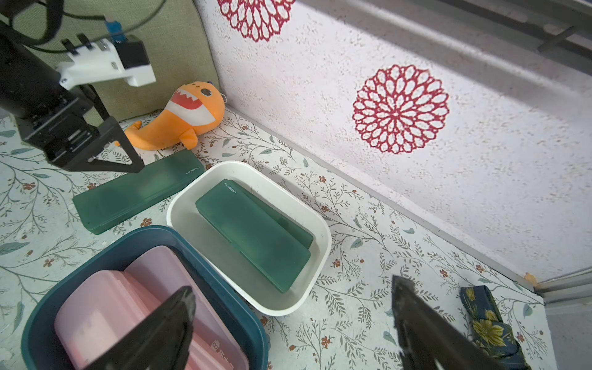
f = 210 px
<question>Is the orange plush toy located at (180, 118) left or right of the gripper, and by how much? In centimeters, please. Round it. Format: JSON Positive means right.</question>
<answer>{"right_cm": -24}</answer>
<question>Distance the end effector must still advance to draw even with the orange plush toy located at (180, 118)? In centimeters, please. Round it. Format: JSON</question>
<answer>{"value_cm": 38}</answer>
